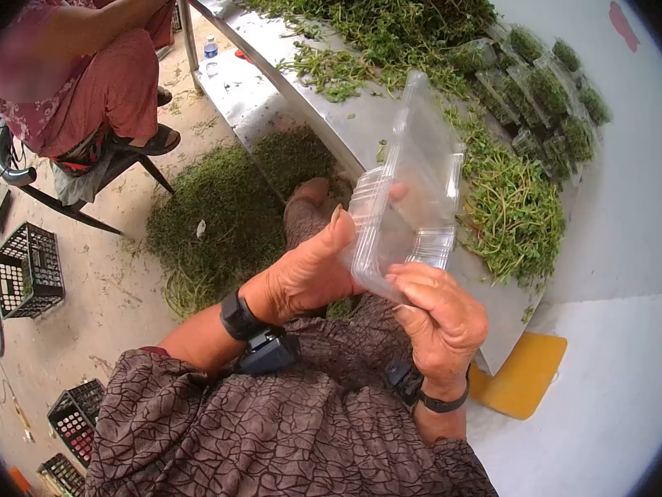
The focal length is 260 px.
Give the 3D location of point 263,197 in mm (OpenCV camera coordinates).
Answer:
(-241, -184, 881)

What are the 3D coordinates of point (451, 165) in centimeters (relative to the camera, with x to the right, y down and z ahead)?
(14.4, -9.9, 26.9)

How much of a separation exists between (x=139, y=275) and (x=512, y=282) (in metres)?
1.190

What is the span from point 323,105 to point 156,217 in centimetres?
91.9

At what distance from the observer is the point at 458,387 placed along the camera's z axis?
0.201 metres

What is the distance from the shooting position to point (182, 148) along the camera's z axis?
3.136 feet

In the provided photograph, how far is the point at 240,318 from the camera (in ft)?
0.724

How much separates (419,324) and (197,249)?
89.0 cm

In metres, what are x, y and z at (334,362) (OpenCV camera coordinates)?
(0.006, 0.175, 0.366)

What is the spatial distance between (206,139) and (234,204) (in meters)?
0.399

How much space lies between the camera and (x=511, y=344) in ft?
1.030

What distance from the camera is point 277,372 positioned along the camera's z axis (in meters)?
0.256

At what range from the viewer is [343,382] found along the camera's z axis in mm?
332

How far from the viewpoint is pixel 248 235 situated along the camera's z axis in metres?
0.886

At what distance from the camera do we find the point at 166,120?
944 mm

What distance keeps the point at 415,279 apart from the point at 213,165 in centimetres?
95.1

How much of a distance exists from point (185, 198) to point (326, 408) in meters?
0.966

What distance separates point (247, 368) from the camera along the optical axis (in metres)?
0.245
